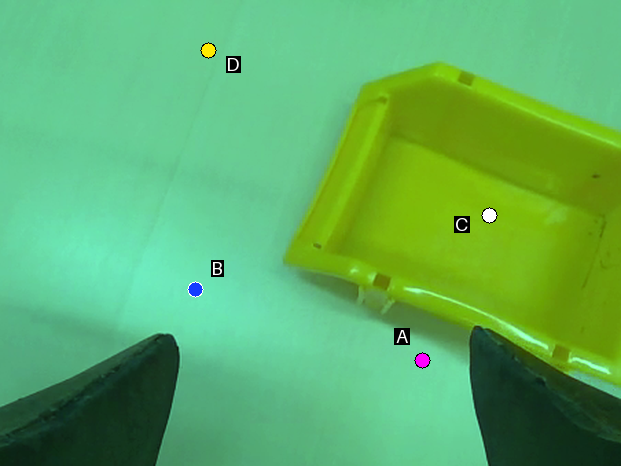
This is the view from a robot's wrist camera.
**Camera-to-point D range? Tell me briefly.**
The depth is 37.3 cm.

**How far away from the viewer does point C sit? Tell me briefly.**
Point C sits about 33.5 cm away.

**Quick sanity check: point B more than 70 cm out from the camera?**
No.

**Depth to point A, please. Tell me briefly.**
Roughly 31.7 cm from the viewpoint.

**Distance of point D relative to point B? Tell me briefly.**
About 16.0 cm, straight-line.

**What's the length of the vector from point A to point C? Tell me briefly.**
~10.0 cm

